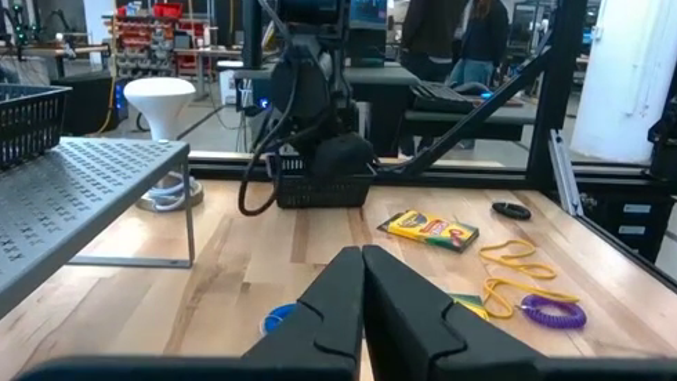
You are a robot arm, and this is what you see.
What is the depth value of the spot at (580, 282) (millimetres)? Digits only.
494
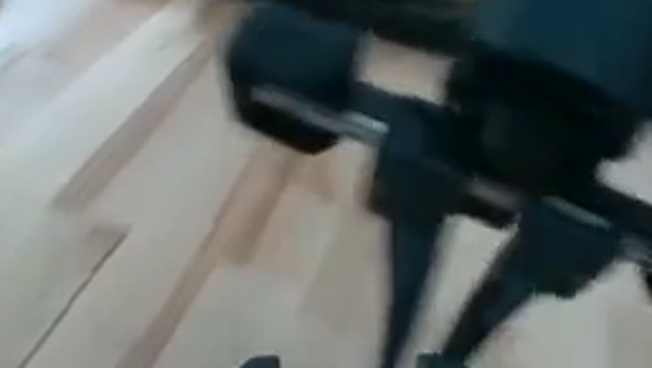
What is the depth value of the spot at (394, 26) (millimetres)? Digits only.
597
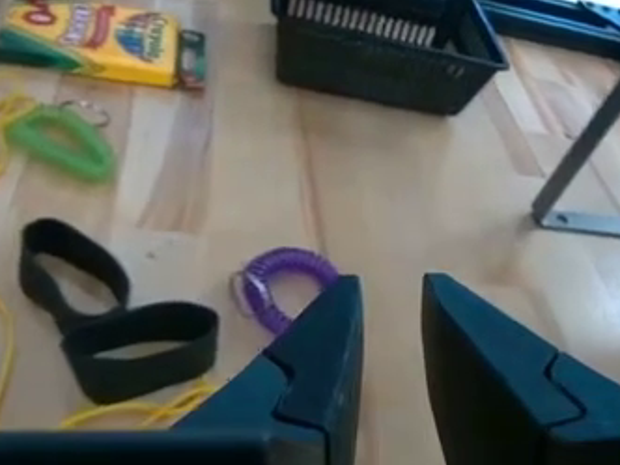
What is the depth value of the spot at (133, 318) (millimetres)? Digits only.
231
